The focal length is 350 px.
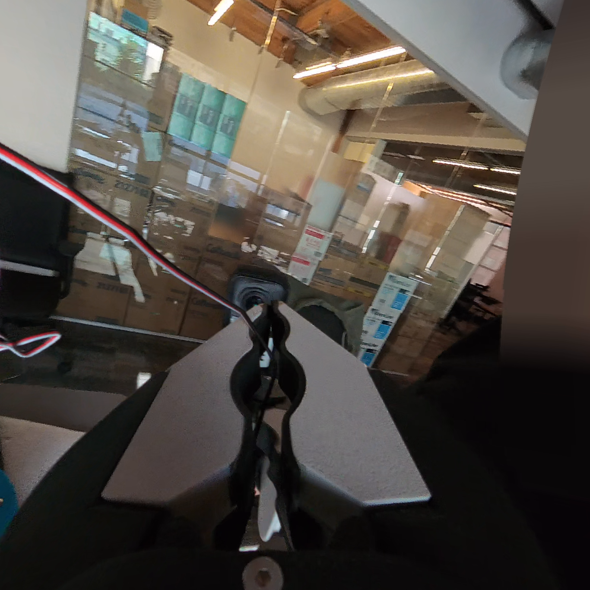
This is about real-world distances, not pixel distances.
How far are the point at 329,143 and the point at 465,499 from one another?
4.49 m

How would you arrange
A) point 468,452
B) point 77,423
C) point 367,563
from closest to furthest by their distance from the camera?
point 367,563
point 468,452
point 77,423

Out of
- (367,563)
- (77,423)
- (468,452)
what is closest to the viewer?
(367,563)

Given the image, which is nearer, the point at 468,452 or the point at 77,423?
the point at 468,452

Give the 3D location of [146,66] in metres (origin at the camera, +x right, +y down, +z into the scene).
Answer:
(-0.841, -1.256, 2.066)

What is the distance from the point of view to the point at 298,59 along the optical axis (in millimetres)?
4879

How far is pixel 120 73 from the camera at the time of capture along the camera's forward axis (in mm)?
2022

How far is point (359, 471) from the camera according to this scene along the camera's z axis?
66 millimetres

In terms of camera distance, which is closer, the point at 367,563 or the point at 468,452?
the point at 367,563

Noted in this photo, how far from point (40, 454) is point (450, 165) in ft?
14.28

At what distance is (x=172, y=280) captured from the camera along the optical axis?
8.297ft

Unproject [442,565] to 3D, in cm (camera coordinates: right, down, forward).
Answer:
(2.3, 4.3, 5.2)

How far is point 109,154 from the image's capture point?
6.957ft

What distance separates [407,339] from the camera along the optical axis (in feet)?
12.29

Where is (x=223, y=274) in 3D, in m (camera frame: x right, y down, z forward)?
(-0.619, -0.162, 2.974)

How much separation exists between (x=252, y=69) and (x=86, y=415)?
5073 millimetres

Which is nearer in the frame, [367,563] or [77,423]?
[367,563]

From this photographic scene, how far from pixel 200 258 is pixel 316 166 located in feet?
3.52

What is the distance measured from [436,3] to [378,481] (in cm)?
307.7

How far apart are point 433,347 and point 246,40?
4467 millimetres

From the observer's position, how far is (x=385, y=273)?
327.6 cm

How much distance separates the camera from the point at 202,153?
91.96 inches

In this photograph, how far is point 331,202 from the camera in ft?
9.21
